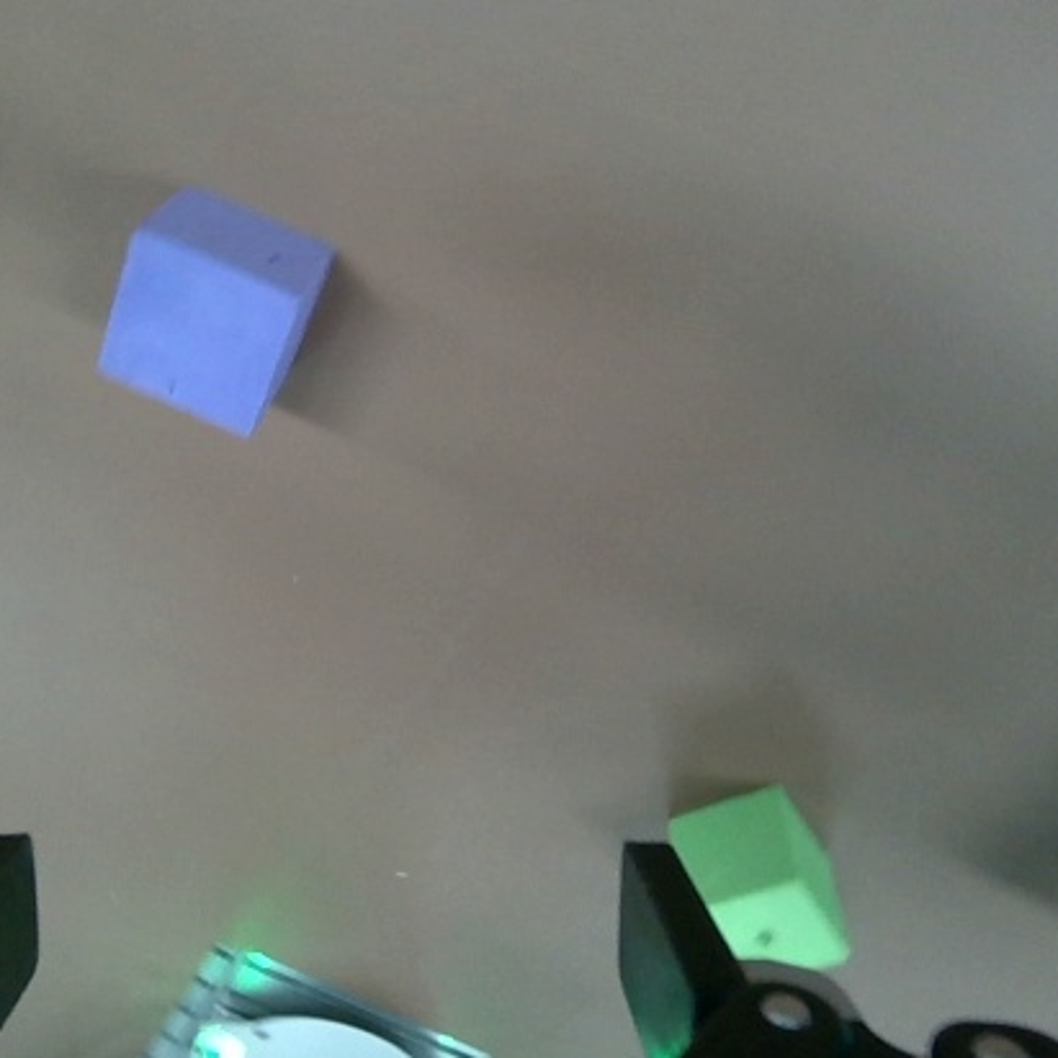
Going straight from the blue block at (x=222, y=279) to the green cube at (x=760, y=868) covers 35.7 cm.
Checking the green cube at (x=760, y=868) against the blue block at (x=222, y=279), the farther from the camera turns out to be the green cube.
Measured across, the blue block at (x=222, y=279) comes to 6.5 cm.
